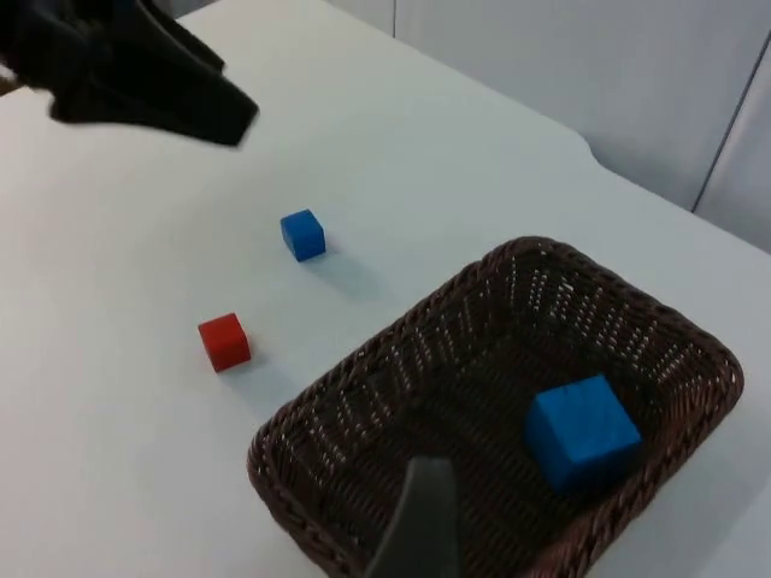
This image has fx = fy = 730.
Question: Please give distance of the brown wicker basket at (363, 399) from the large blue block at (581, 431). (in centimeters)
Answer: 14.1 centimetres.

Question: need distance the small blue cube at (302, 235) to the small red cube at (225, 341)
(in centimeters)
Answer: 12.5 centimetres.

Question: Quick check: width of the large blue block? (in centimeters)
Answer: 6.9 centimetres.

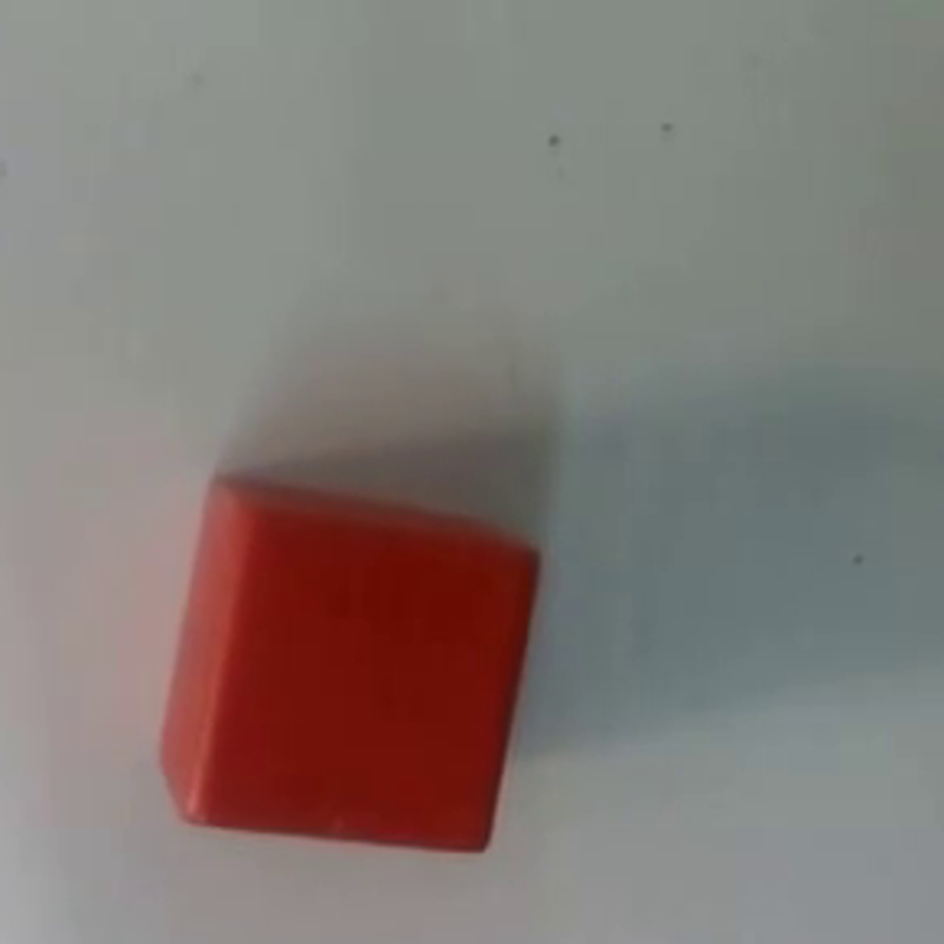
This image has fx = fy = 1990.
Question: Quick check: width of the small red cube? (in centimeters)
Answer: 3.2 centimetres.

